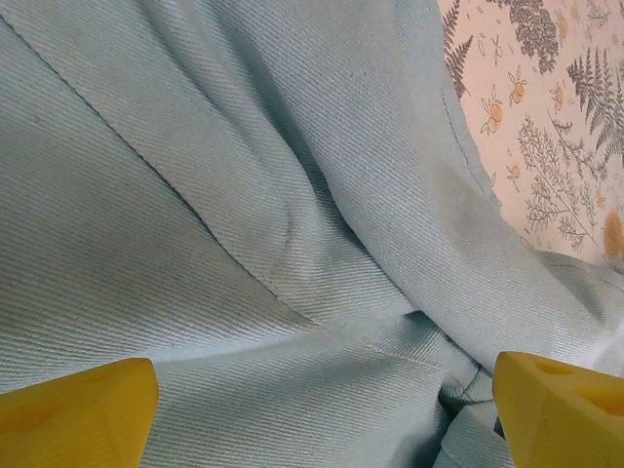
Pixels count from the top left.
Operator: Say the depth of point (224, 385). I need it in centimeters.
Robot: 13.6 centimeters
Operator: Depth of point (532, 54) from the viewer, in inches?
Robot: 10.7 inches
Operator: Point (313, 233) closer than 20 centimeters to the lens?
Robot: yes
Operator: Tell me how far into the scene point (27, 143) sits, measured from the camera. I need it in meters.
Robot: 0.099 meters
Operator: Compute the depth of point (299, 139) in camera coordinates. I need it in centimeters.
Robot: 14.0 centimeters
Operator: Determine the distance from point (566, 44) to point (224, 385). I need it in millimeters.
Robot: 356 millimeters
